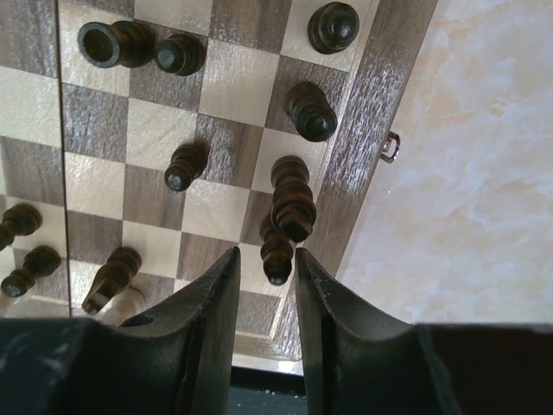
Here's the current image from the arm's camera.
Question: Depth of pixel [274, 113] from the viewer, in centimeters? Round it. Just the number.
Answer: 15

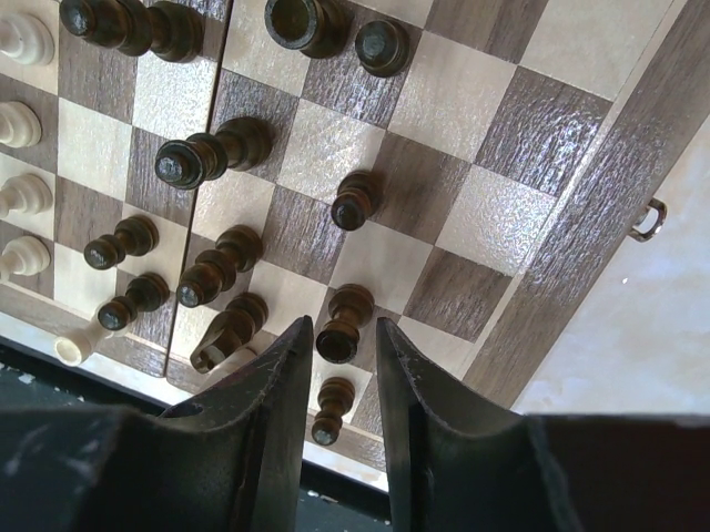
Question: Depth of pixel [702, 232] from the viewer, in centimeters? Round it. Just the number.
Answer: 16

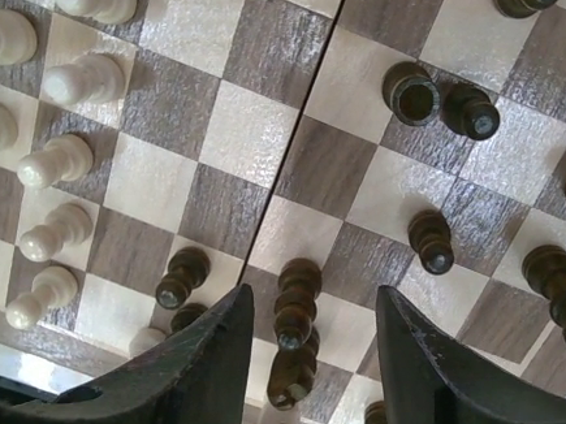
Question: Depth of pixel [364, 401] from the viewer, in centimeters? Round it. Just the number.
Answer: 21

